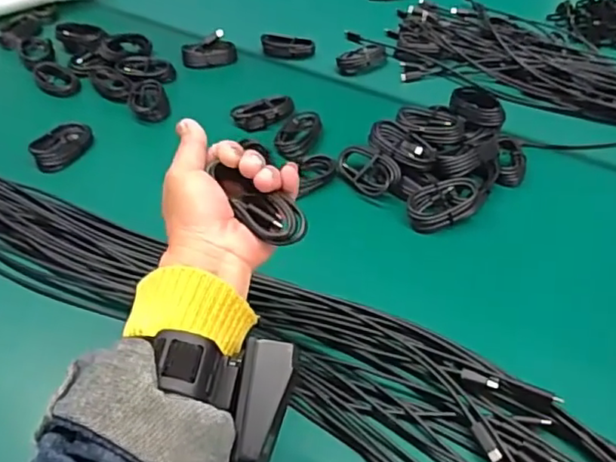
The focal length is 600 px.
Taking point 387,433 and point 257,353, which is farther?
point 387,433

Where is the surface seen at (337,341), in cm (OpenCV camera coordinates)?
(2.5, 9.2, 49.7)

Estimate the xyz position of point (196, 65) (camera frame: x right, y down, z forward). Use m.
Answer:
(-0.154, -0.231, 0.846)

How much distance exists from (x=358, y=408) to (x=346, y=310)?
0.085 m

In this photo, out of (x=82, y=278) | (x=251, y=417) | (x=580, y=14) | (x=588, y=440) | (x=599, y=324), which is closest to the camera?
(x=251, y=417)

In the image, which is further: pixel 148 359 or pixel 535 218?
pixel 535 218

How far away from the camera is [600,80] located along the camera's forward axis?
77.1 cm

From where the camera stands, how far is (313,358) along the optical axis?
1.519 ft

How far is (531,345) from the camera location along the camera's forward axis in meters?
0.506

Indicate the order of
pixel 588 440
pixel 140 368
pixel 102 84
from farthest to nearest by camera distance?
pixel 102 84, pixel 588 440, pixel 140 368

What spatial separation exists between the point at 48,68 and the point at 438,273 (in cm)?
60.5

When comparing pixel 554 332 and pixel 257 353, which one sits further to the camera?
pixel 554 332

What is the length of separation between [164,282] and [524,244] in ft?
1.229

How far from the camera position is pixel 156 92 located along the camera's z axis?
2.549ft

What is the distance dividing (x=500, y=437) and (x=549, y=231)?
0.258 meters

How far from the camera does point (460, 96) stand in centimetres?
70.9

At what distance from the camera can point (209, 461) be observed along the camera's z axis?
30.3 cm

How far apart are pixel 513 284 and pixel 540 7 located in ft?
2.169

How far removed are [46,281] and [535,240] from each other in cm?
47.1

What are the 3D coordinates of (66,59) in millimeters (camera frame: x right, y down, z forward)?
(-339, -242, 863)

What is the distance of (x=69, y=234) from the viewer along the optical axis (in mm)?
564

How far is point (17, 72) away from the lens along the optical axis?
0.837 m

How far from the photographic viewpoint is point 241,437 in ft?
1.067
